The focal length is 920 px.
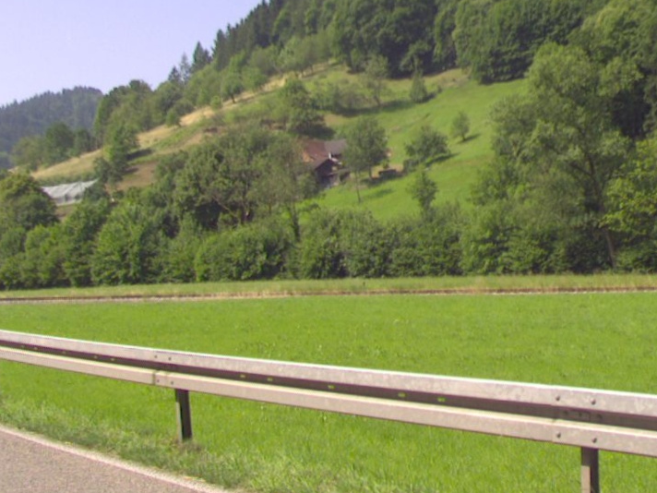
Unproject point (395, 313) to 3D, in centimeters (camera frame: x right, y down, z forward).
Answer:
(382, 365, 5144)

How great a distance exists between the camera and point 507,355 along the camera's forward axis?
31970 millimetres

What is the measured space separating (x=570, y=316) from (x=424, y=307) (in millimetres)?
11481

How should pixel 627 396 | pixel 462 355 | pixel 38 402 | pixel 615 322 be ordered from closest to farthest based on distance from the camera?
pixel 627 396
pixel 38 402
pixel 462 355
pixel 615 322

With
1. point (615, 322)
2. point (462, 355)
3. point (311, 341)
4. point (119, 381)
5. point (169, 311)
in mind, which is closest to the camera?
point (119, 381)

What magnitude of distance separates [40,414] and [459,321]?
25.0 metres

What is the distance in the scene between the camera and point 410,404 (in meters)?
24.3

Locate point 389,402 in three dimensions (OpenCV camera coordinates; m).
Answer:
(1.70, 4.10, 24.95)

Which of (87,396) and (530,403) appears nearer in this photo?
(530,403)

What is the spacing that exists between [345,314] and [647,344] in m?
23.9

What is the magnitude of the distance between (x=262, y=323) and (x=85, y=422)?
28269 millimetres

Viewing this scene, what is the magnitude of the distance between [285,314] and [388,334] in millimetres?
14919

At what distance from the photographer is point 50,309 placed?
81035 mm

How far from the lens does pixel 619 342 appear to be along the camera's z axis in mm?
32842

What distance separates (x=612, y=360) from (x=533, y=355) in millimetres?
2943

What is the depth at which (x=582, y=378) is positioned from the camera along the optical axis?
2579 centimetres

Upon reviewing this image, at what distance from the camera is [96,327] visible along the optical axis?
57.9 meters

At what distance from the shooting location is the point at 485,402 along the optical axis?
23557 mm

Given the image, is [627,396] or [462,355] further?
[462,355]

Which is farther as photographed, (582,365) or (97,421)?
(582,365)

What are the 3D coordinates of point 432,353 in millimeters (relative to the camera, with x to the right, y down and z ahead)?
(3958, 3886, 34303)

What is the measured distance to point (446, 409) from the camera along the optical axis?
76.4 feet

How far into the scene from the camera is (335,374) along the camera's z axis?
31.3 m
